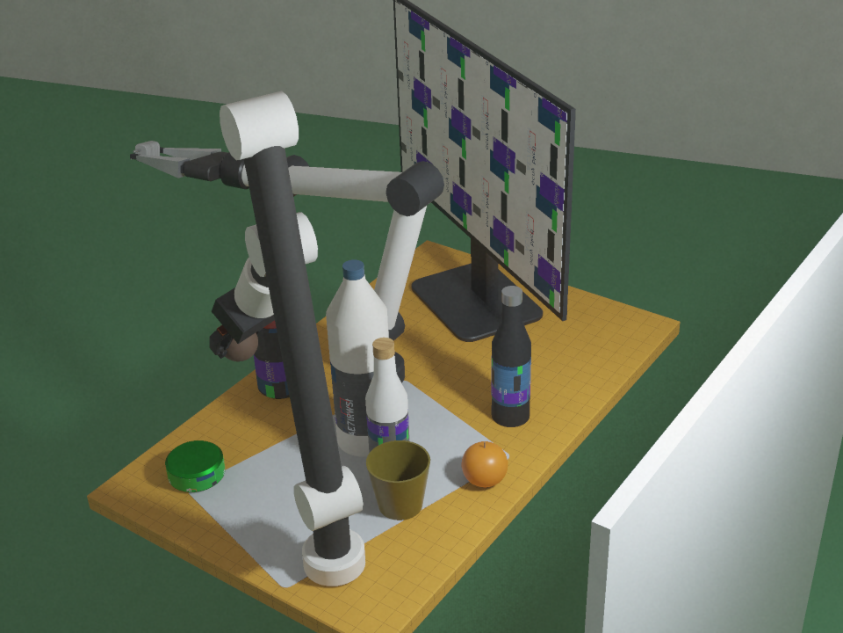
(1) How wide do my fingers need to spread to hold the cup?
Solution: 0.08 m or so.
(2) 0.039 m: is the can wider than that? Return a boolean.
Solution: True
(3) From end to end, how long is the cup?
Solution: Roughly 0.11 m at its longest.
